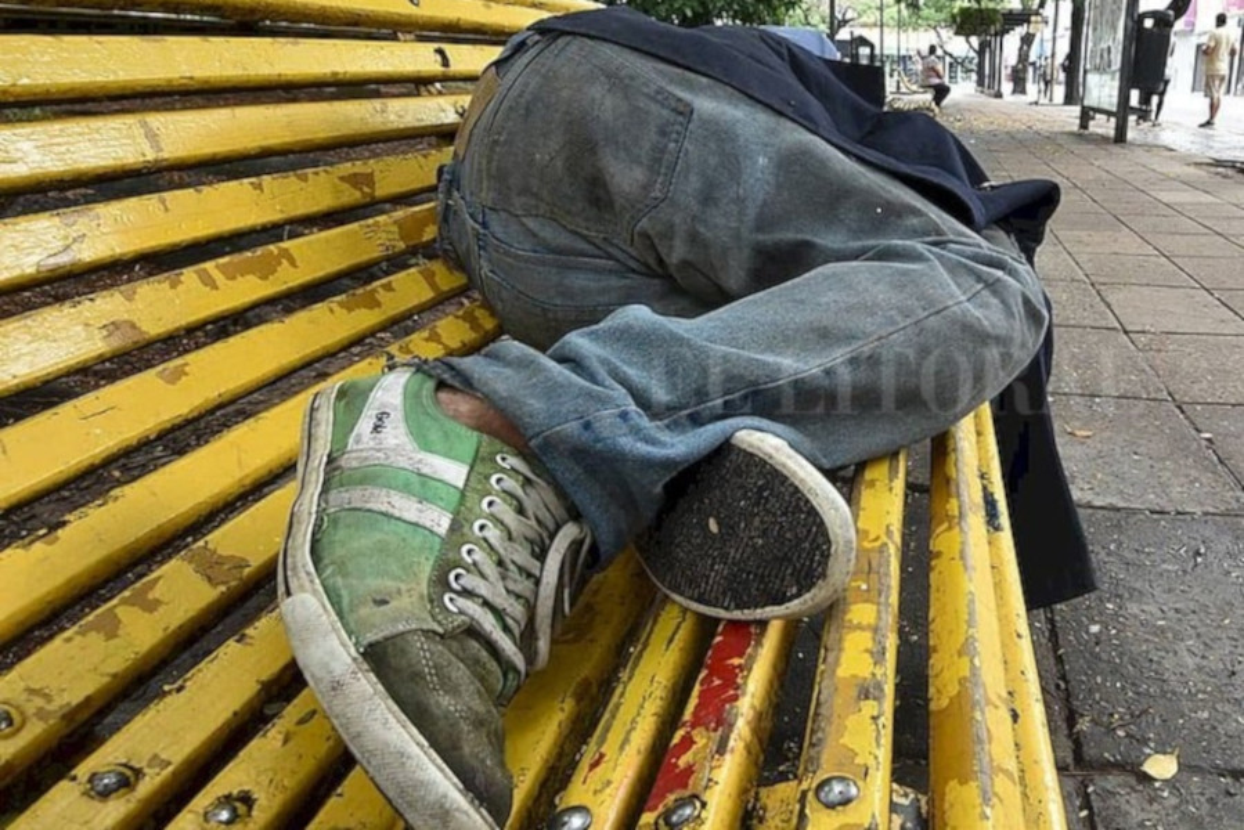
For the dirty jeans located at [709, 284], the width is 41 centimetres.
The depth at the paving tile located at [1102, 365] is 273 centimetres.
Going straight from the dirty jeans located at [709, 284] to the paving tile located at [1102, 365] covers 146 centimetres.
